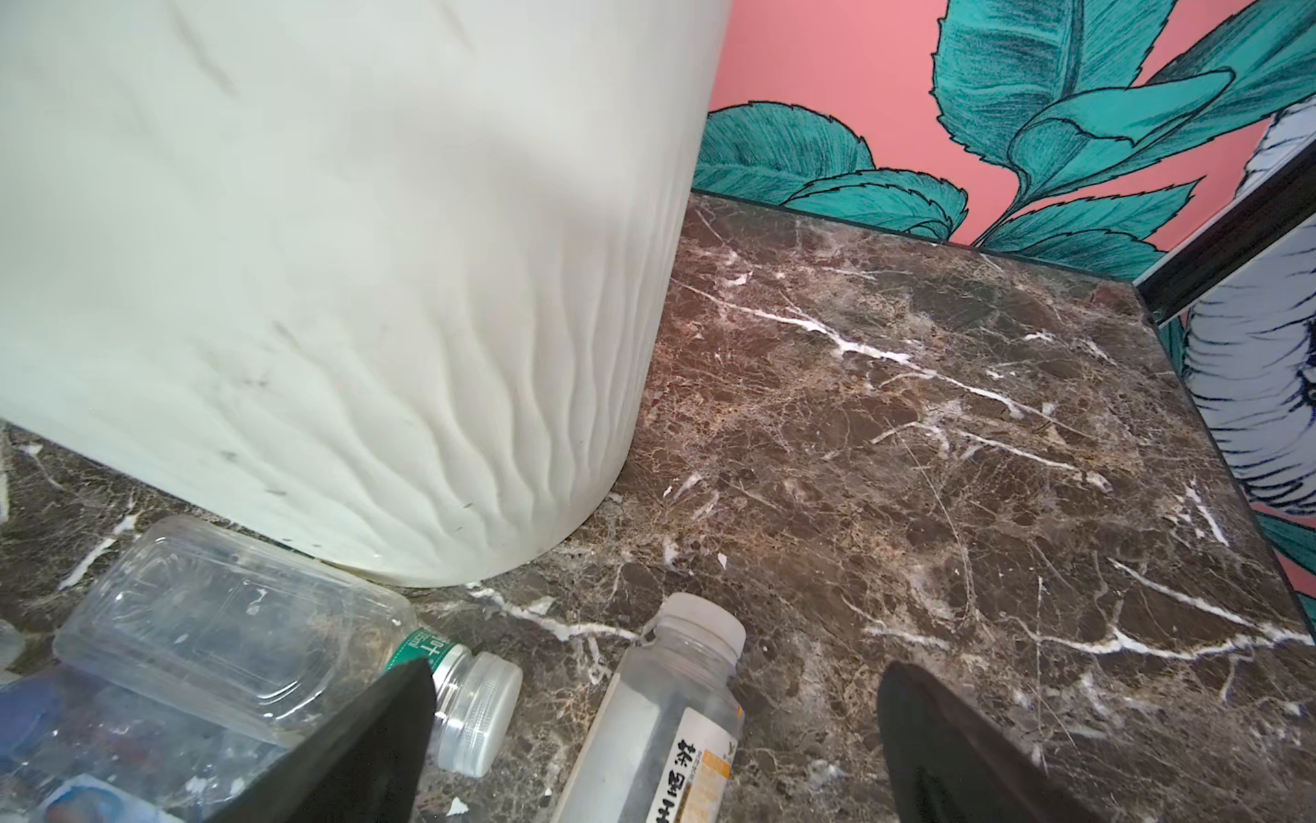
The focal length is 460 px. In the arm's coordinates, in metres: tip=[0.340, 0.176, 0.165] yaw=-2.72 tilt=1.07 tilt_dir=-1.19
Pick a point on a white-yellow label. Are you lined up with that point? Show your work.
White-yellow label: pixel (696, 767)
Going straight down, the gripper lands at: (630, 722)
Offset right in the picture ≈ 0.025 m
Offset up in the picture ≈ -0.013 m
Picture right, in the arm's axes = (cos(yaw), sin(yaw)) = (cos(-2.72), sin(-2.72)) = (-0.912, -0.409)
Picture up, in the arm's axes = (-sin(yaw), cos(yaw)) = (0.409, -0.912)
Move = offset right × picture right + offset up × picture up = 0.025 × (-0.912, -0.409) + (-0.013) × (0.409, -0.912) = (-0.028, 0.002) m
Target = tip + move = (0.340, 0.176) + (-0.028, 0.002) = (0.312, 0.178) m
Distance to move = √((-0.028)² + 0.002²) = 0.028 m
Lined up (within 0.02 m)? 0.028 ≥ 0.02, so no
